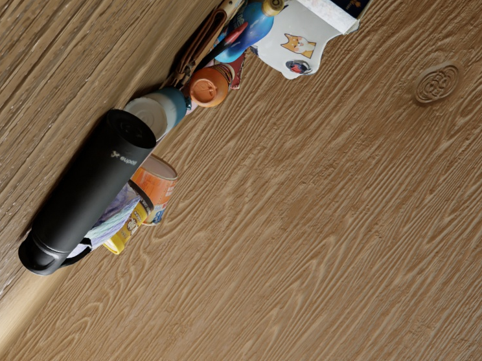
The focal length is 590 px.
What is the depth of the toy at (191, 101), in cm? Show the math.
Edges: (204, 65), (185, 115)
Actual size across the line of sight ≈ 11.1 cm
Size in pixels = √((204 - 185)² + (115 - 65)²) = 53 px
Distance from the camera = focal length × actual size / size in pixels = 590 × 11.1 / 53 = 123.6 cm
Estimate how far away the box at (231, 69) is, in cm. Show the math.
Edges: (238, 57), (237, 89)
Actual size across the line of sight ≈ 6.8 cm
Size in pixels = √((238 - 237)² + (89 - 57)²) = 32 px
Distance from the camera = focal length × actual size / size in pixels = 590 × 6.8 / 32 = 125.4 cm
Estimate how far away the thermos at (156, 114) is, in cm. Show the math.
Edges: (177, 88), (144, 123)
Actual size across the line of sight ≈ 7.1 cm
Size in pixels = √((177 - 144)² + (123 - 88)²) = 48 px
Distance from the camera = focal length × actual size / size in pixels = 590 × 7.1 / 48 = 87.3 cm
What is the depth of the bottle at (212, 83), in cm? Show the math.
Edges: (186, 87), (230, 87)
Actual size across the line of sight ≈ 7.7 cm
Size in pixels = 230 - 186 = 44 px
Distance from the camera = focal length × actual size / size in pixels = 590 × 7.7 / 44 = 103.2 cm
